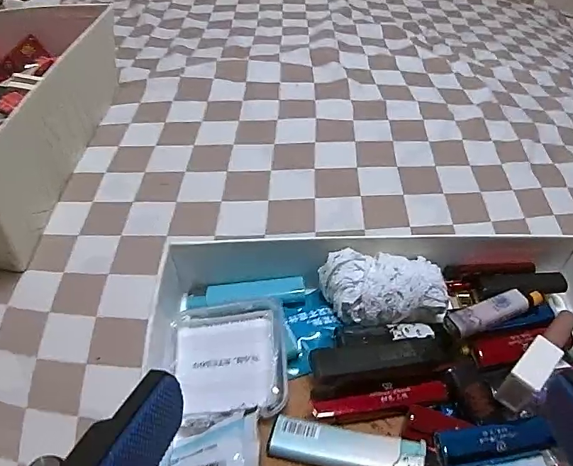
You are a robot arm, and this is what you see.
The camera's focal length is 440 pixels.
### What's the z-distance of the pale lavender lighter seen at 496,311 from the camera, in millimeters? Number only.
255

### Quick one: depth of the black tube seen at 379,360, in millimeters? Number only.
234

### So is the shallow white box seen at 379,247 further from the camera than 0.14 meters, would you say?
Yes

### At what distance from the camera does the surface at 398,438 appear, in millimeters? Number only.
202

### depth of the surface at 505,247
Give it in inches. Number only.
11.4

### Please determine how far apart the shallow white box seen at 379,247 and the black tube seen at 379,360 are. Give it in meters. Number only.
0.080

